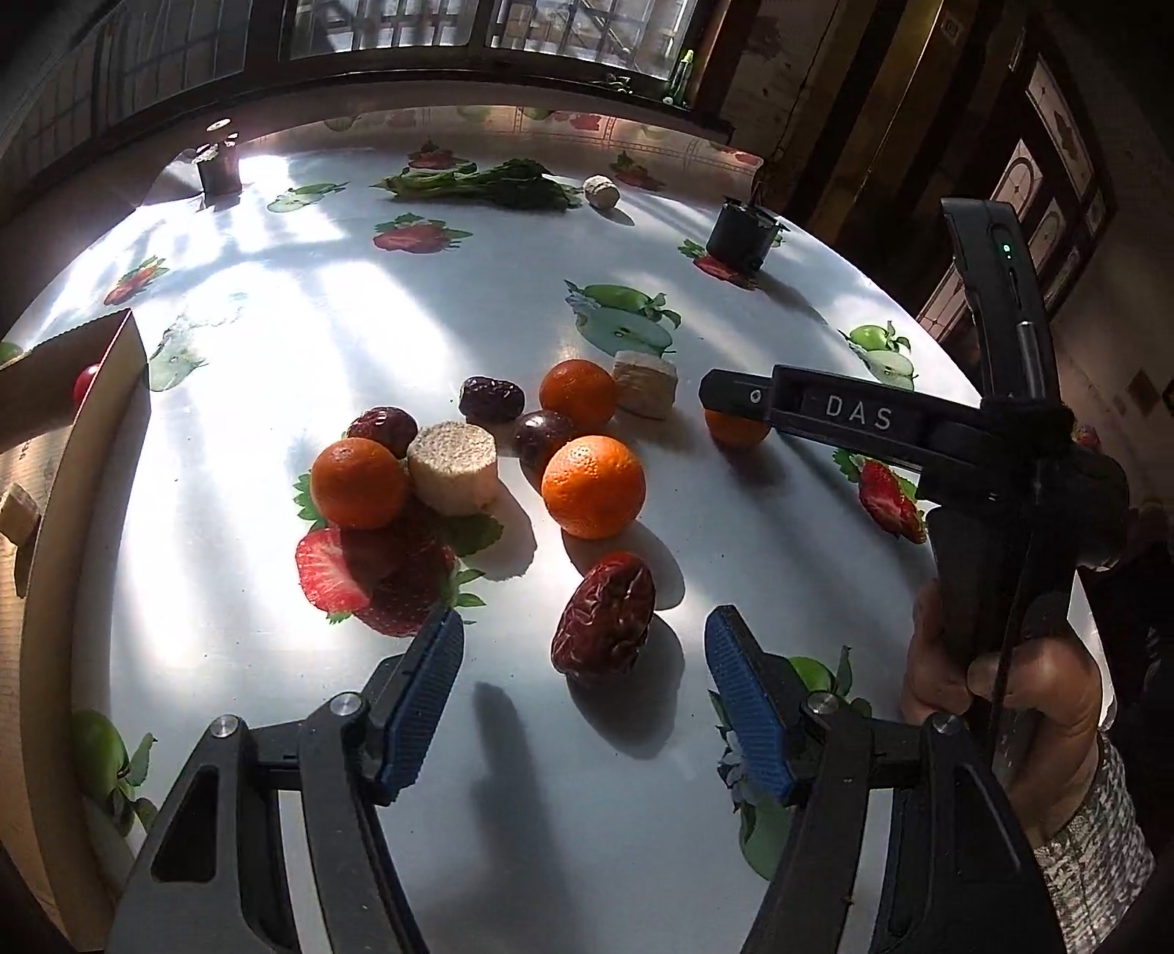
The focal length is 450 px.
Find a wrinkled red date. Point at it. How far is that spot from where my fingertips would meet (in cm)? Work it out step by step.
Where the fingertips would meet: pixel (583, 611), depth ≈ 13.1 cm
Wrinkled red date: pixel (601, 634), depth ≈ 11.8 cm
Forward = object depth - fingertip depth = 11.8 - 13.1 = -1.3 cm
Right of the fingertips ≈ 0.5 cm
Down from the fingertips ≈ 0.3 cm
Total distance = √(forward² + right² + down²) = √((-1.3)² + 0.5² + 0.3²) = 1.4 cm
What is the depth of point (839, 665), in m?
0.156
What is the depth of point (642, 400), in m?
0.201
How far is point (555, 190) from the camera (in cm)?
35.4
